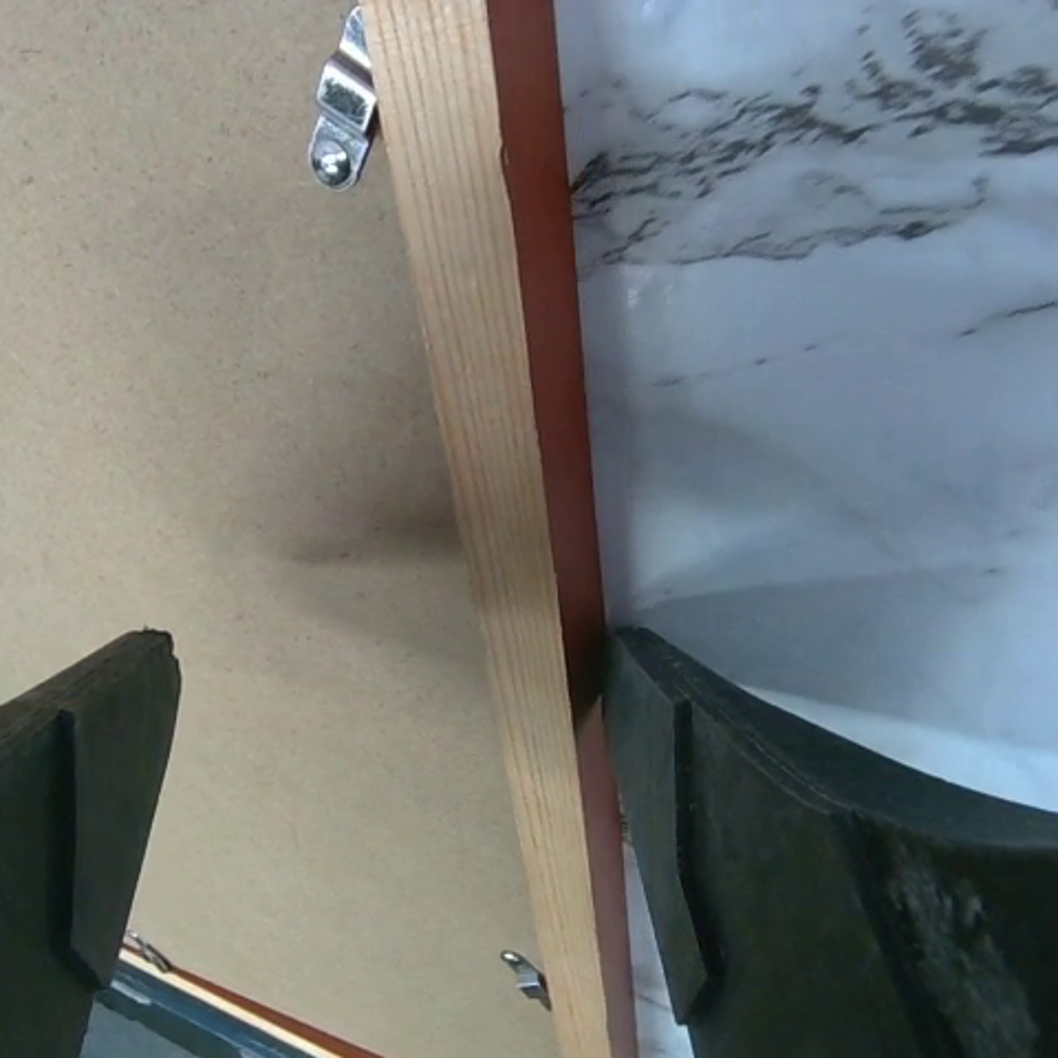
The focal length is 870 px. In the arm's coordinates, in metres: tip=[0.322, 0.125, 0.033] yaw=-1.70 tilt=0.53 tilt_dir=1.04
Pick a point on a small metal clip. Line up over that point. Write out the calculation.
Small metal clip: pixel (344, 131)
Where the gripper would land: (424, 600)
Gap right in the image ≈ -0.010 m
Gap up in the image ≈ 0.079 m
Image right, in the arm's axes = (cos(yaw), sin(yaw)) = (cos(-1.70), sin(-1.70)) = (-0.129, -0.992)
Image up, in the arm's axes = (-sin(yaw), cos(yaw)) = (0.992, -0.129)
Move = gap right * image right + gap up * image up = -0.010 * (-0.129, -0.992) + 0.079 * (0.992, -0.129) = (0.080, 0.000) m
New position = tip + move = (0.322, 0.125) + (0.080, 0.000) = (0.402, 0.125) m
Length of the move = sqrt(0.080^2 + 0.000^2) = 0.080 m
Lined up before moving (within 0.02 m)? 0.080 >= 0.02, so no
